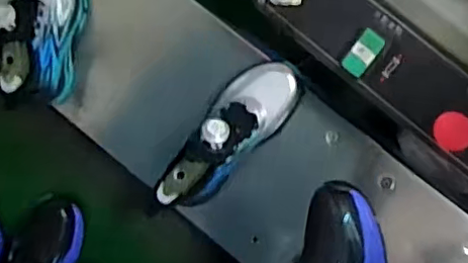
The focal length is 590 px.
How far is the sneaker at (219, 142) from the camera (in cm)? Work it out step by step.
Opposite edges: (292, 66), (156, 203)
True size across the view ≈ 24.2 cm
Apparent size = √((292 − 156)² + (203 − 66)²) = 193 px
Depth = focal length × true size ÷ apparent size = 590 × 24.2 ÷ 193 = 74.0 cm
